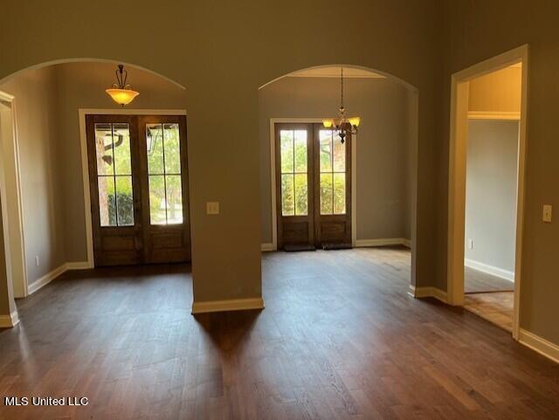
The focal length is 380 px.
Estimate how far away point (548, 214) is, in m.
2.930
